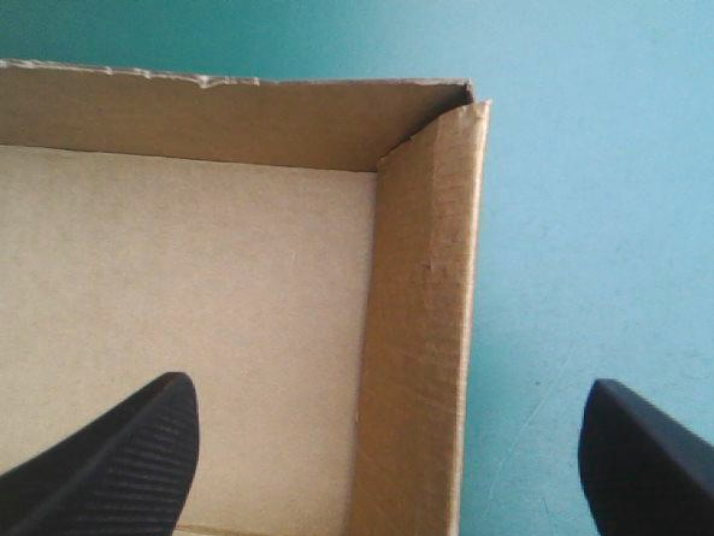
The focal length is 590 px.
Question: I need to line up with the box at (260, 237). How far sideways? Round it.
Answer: left: 6 centimeters

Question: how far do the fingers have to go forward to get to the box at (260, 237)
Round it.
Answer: roughly 17 centimeters

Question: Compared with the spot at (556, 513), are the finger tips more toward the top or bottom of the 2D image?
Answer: top

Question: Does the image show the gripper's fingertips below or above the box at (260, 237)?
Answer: below

